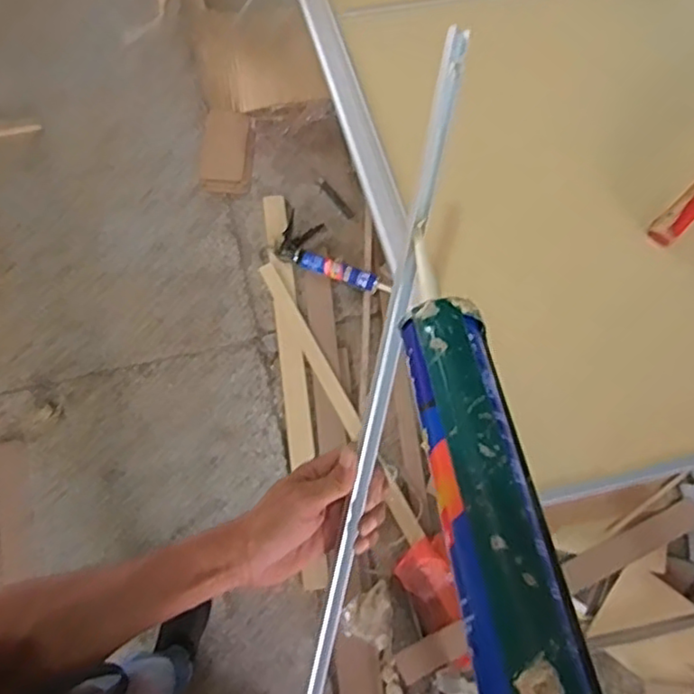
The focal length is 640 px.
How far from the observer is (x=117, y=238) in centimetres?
178.2

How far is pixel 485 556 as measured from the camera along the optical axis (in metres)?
0.313

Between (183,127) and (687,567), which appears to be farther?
(183,127)

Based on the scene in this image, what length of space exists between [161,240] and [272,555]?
4.796 ft

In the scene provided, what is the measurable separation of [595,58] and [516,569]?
2.713 feet

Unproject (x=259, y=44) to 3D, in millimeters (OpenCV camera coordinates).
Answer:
(-223, -747, 1536)

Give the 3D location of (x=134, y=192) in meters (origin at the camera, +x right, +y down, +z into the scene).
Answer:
(-0.645, -0.463, 1.841)

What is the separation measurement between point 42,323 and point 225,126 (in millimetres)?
818

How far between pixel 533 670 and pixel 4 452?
1587 mm

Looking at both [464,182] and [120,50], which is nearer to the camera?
[464,182]

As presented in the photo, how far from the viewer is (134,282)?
1744 mm

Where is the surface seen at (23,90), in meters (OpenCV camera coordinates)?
(-1.085, -0.854, 2.008)

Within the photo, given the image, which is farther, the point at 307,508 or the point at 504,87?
the point at 504,87

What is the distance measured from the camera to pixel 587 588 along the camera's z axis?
5.075ft

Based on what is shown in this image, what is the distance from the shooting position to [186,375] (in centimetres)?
166.6

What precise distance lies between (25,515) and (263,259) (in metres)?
0.907

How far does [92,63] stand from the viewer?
2.047 m

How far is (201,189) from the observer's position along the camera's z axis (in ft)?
6.098

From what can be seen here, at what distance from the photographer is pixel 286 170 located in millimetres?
1949

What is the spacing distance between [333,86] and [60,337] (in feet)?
3.722

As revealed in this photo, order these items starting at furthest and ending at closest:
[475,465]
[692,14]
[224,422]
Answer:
[224,422] → [692,14] → [475,465]

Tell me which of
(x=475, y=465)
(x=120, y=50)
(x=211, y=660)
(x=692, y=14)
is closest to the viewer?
(x=475, y=465)

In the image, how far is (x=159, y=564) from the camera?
18.36 inches
